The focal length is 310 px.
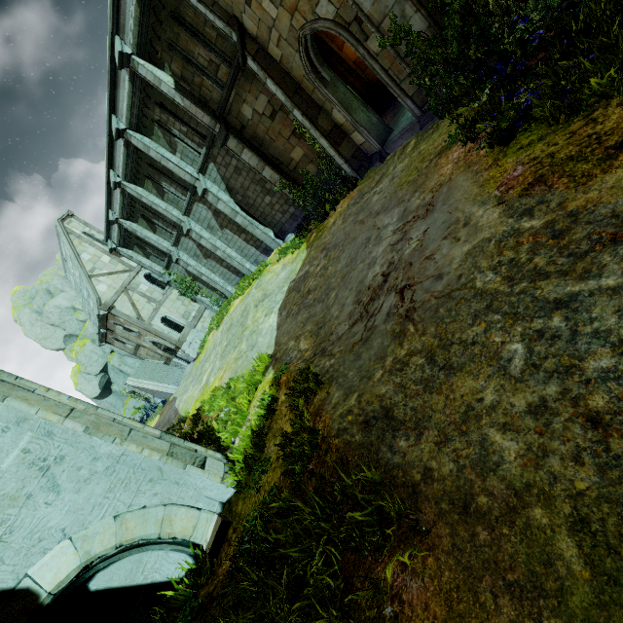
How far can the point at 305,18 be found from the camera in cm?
789

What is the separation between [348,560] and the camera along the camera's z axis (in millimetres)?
2936

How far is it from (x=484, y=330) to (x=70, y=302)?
43029 millimetres

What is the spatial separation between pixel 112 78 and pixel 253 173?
6813mm

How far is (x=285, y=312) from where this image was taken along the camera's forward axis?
31.8 ft

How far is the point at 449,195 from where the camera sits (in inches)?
212

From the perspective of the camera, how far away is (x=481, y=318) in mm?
3422

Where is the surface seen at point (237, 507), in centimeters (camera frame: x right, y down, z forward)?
(-121, 318, 505)

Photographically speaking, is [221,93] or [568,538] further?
[221,93]

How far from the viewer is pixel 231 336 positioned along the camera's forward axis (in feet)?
47.0

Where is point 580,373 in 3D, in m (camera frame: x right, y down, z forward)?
(2.07, 0.48, 2.40)

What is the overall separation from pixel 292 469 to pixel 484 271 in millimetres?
3583

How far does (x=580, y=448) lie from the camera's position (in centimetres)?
219

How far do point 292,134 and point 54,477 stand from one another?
1324 centimetres

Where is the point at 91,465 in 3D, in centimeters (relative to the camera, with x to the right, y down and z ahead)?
(-334, 235, 474)

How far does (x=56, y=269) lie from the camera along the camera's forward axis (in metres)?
42.4

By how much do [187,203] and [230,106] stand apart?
6.75 meters

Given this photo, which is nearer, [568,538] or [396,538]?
[568,538]

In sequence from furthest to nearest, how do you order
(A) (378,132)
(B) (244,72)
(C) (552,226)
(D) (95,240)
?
1. (D) (95,240)
2. (B) (244,72)
3. (A) (378,132)
4. (C) (552,226)

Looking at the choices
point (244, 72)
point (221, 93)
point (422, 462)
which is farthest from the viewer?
point (221, 93)

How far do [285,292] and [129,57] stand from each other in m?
11.2

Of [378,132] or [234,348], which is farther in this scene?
[234,348]

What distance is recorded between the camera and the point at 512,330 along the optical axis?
9.97 feet
